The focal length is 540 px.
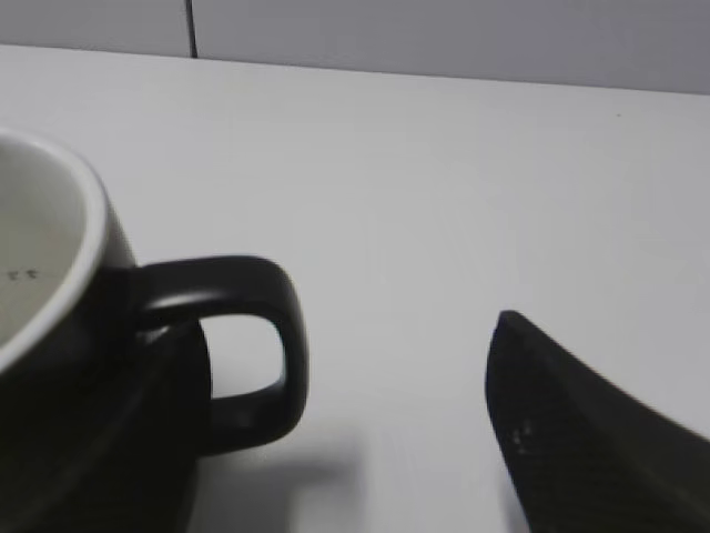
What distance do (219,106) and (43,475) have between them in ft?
0.775

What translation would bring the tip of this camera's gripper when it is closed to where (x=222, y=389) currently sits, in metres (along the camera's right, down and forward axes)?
(-0.038, 0.016, 0.038)

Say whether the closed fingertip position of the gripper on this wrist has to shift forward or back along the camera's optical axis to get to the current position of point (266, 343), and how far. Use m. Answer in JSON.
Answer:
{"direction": "forward", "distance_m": 0.051}

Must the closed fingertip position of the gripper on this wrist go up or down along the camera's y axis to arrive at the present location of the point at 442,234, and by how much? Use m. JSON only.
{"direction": "up", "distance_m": 0.030}

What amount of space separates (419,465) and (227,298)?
0.264 ft

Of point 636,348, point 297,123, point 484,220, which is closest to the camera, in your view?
point 636,348

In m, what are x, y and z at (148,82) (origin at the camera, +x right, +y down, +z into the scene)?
(-0.111, -0.087, 0.290)

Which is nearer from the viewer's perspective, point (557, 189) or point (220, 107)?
point (557, 189)

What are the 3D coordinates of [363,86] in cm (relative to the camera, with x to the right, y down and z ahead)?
(0.3, -9.1, 30.9)

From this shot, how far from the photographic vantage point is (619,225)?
0.230 metres

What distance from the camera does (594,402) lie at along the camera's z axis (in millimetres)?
84

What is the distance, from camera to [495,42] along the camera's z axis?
32.3 centimetres

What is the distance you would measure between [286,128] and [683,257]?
7.19 inches

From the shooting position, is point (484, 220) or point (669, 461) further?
point (484, 220)

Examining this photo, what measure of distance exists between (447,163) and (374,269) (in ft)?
0.268

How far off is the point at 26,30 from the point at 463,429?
1.097 ft

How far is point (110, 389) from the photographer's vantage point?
87mm

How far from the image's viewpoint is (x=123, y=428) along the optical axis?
0.079 meters

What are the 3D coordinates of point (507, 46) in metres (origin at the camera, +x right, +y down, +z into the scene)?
(0.089, -0.118, 0.324)

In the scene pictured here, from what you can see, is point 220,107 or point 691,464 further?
point 220,107

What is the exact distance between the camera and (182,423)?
0.103m

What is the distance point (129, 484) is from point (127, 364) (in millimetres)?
20

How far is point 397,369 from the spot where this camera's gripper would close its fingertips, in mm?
51

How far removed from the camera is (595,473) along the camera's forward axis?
76mm

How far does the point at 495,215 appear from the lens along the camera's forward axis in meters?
0.229

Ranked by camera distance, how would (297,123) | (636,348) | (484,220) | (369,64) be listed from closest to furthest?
(636,348)
(484,220)
(297,123)
(369,64)

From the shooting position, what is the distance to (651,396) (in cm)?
16.9
